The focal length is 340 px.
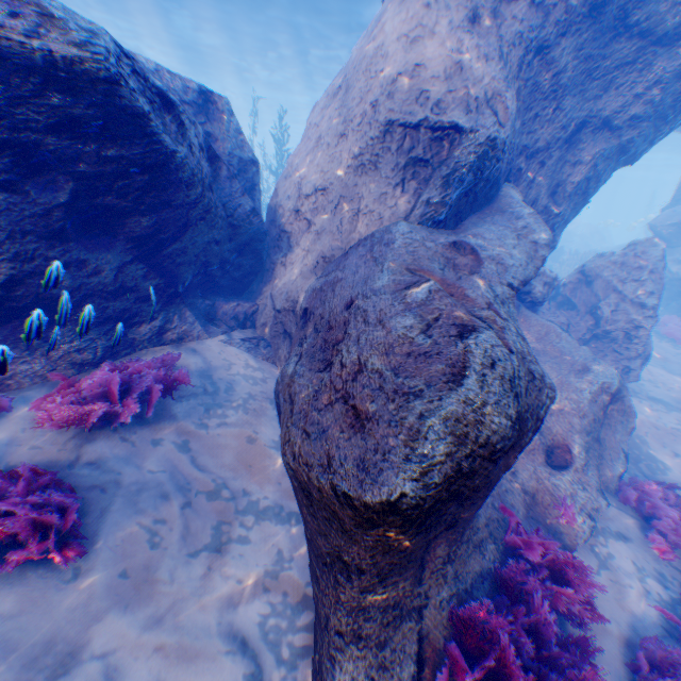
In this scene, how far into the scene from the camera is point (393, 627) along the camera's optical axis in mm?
2822

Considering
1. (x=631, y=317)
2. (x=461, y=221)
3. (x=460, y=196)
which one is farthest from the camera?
(x=631, y=317)

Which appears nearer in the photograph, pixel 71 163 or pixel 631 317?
pixel 71 163

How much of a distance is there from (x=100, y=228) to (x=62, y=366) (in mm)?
1911

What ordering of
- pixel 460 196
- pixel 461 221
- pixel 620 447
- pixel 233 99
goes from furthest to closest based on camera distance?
1. pixel 233 99
2. pixel 620 447
3. pixel 461 221
4. pixel 460 196

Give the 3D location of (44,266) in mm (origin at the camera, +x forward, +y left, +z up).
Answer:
(3924, 3415, 852)

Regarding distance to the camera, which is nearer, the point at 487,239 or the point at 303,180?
the point at 487,239

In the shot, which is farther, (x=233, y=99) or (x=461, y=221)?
(x=233, y=99)

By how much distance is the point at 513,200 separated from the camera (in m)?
6.39

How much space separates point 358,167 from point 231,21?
70.2 ft

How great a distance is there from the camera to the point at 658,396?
9.84 meters

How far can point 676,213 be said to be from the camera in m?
15.3

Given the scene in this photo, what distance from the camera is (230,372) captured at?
5.51 meters

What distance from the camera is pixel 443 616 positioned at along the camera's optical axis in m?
3.11

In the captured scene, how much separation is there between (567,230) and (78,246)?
39.0 m

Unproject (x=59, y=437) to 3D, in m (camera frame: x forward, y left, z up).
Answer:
(3.73, 3.09, -1.07)

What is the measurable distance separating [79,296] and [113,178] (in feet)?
5.09

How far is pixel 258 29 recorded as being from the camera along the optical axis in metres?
19.9

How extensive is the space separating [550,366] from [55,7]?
28.7 ft

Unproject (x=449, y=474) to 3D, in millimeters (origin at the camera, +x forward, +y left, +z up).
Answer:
(2408, -771, -944)

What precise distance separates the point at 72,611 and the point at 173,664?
893 mm

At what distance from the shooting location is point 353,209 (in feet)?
18.5

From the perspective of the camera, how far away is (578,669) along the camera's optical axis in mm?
3168
